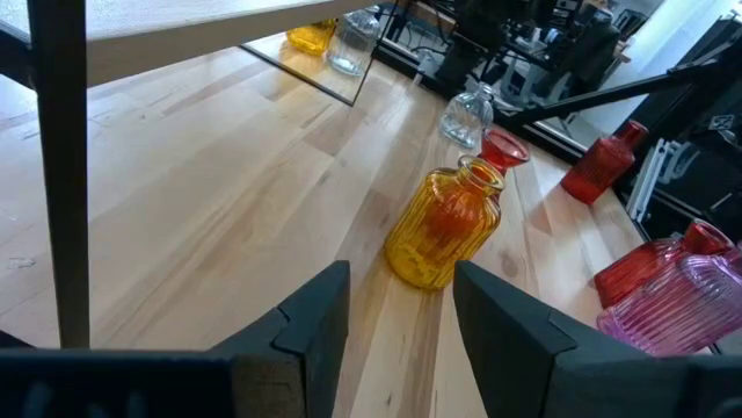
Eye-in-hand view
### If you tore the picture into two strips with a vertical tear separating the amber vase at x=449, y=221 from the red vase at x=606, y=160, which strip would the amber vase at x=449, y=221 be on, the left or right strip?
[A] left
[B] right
[A] left

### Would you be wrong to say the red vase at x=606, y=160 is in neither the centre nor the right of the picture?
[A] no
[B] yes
[B] yes

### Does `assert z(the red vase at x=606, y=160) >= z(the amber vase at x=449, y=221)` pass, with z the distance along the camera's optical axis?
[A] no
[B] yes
[B] yes

